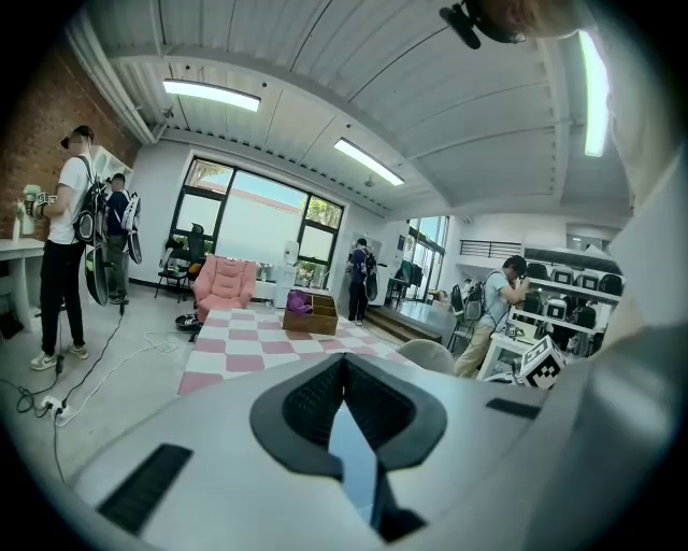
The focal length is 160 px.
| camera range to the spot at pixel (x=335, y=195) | 3590 millimetres |
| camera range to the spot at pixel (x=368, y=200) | 3972 millimetres |
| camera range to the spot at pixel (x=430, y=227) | 4912 millimetres |
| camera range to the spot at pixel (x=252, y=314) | 580 millimetres |
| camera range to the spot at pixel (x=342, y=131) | 1852 millimetres |
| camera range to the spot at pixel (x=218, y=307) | 1373 millimetres |
